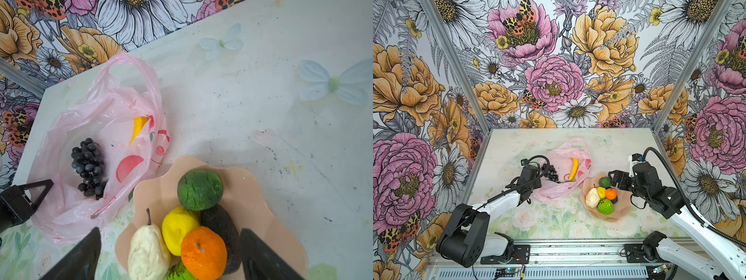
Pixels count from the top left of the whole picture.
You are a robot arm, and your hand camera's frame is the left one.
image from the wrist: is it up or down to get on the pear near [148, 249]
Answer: Down, toward the pear near [148, 249].
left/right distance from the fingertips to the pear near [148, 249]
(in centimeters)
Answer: 2.8 centimetres to the left.
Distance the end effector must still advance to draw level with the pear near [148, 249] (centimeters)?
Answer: 7.2 centimetres in the pointing direction.
